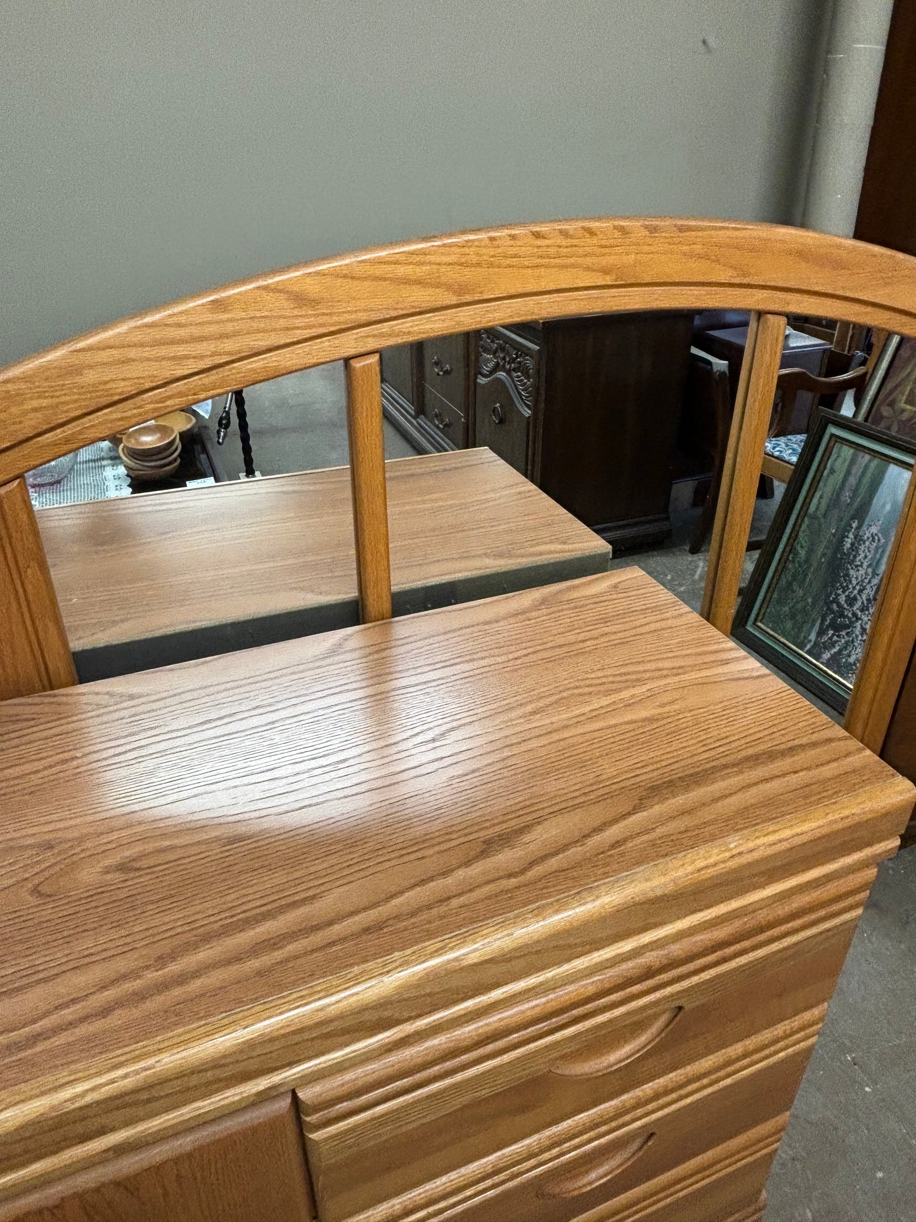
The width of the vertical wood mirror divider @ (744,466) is 0.2ft.
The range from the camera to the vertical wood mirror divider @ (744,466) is 5.7ft.
